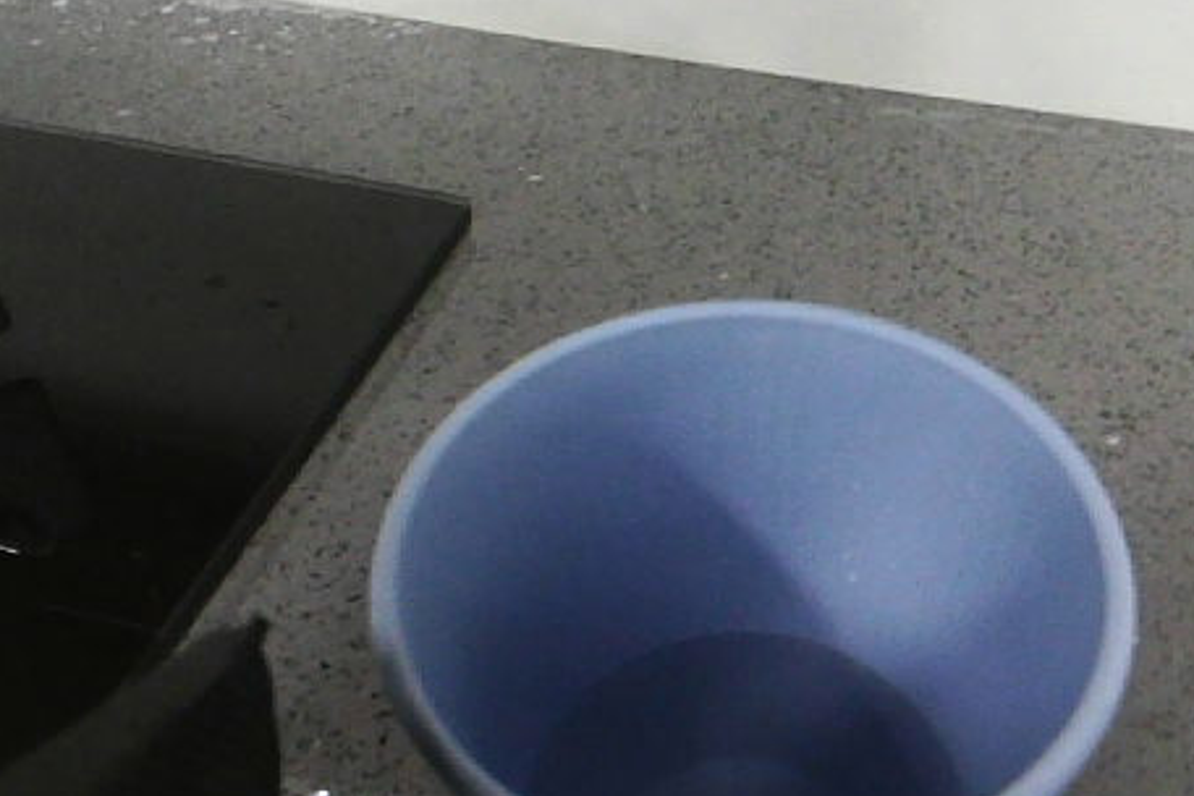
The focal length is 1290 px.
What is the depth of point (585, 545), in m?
0.188
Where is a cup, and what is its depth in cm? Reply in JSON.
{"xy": [752, 595], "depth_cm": 20.7}
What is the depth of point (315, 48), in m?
0.425
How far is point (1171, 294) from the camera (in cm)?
36.0
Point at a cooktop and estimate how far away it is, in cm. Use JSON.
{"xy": [181, 315], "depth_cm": 32.4}
